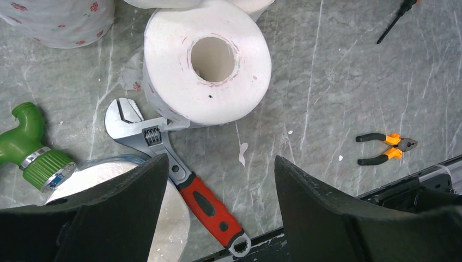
Viewing this photo on a small screen that starts at the top and scrolls down, which of the pink-dotted roll at [65, 24] or the green pipe fitting at [43, 162] comes into view first? -> The pink-dotted roll
Is the right half of the image free of the green pipe fitting at [43, 162]? -> Yes
Would tapping the pink-dotted roll at [65, 24] from the right move it closer to the middle of the image? -> No
Should someone push the green pipe fitting at [43, 162] leftward, as the camera sees it, to bring it within the gripper's reach? -> No
